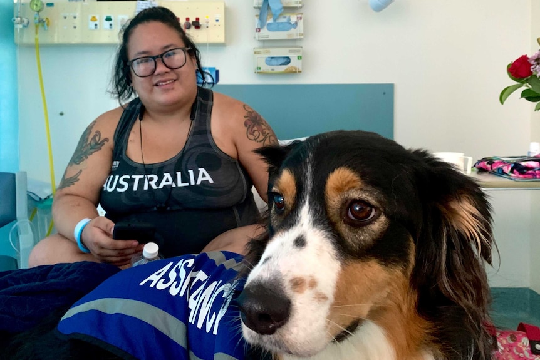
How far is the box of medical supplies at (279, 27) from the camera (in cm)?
292.8
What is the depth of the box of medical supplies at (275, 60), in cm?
294.9
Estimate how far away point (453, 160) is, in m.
2.25
